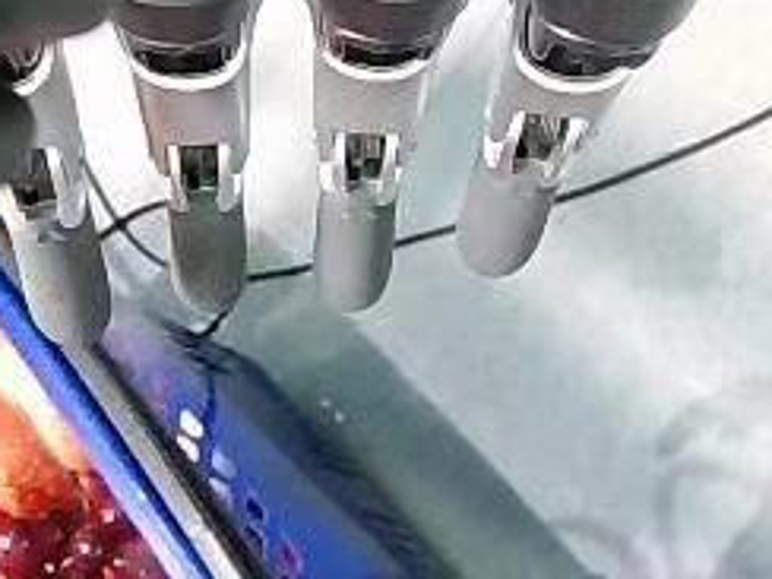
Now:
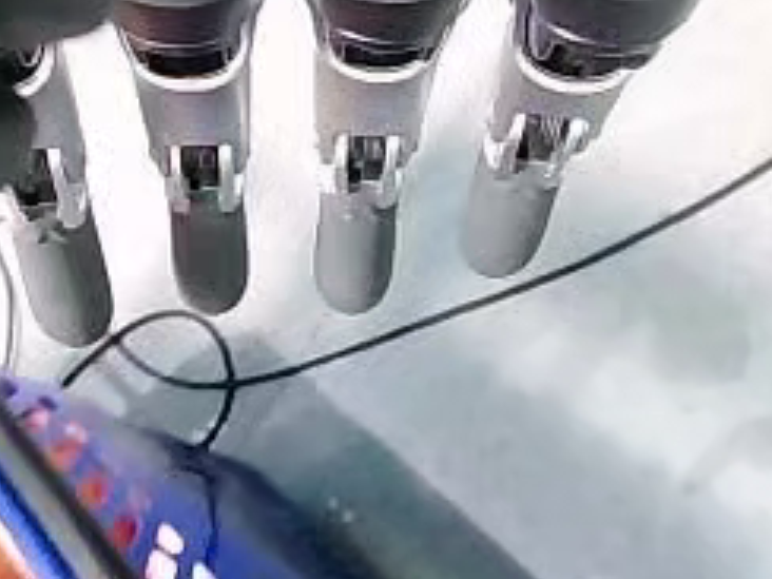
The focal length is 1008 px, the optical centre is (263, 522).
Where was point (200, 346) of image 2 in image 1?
hidden
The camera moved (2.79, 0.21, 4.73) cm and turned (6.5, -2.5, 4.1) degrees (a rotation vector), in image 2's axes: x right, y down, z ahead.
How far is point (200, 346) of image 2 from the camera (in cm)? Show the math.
Same point in image 1: hidden, so can't triangulate
Depth: about 79.8 cm
